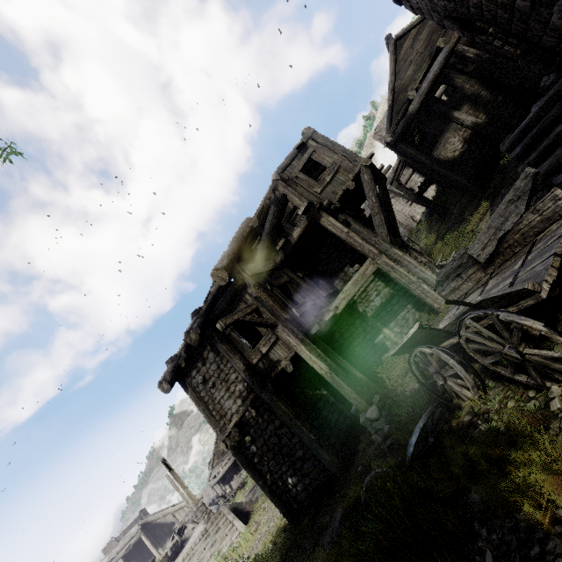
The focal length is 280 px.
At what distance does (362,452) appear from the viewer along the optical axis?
718 centimetres

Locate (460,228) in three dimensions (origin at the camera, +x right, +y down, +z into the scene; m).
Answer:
(8.59, -2.50, 13.44)

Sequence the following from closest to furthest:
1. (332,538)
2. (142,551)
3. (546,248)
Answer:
(546,248)
(332,538)
(142,551)

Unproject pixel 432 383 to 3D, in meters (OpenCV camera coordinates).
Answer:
(2.79, 1.88, 5.18)

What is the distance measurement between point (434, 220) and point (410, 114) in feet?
41.8

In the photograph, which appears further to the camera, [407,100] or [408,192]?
[408,192]

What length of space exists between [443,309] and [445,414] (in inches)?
153

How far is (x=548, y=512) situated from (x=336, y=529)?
15.9 ft

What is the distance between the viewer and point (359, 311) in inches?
460

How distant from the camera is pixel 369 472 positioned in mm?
6113

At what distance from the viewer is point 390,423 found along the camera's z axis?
220 inches

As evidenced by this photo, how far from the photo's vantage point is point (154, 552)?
27234 millimetres

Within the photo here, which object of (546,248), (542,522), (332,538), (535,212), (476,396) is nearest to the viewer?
(542,522)

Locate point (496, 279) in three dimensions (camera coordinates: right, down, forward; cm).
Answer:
(330, -2, 430)

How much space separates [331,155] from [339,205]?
2.05m

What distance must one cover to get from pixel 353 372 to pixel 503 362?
362cm

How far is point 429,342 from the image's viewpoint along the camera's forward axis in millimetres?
4773

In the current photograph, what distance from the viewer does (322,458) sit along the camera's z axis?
25.4ft

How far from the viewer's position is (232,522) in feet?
53.5

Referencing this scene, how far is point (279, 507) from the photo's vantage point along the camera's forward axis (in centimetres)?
874

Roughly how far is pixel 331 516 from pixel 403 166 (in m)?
31.0

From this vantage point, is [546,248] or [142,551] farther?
[142,551]

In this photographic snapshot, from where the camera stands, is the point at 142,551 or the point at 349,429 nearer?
the point at 349,429
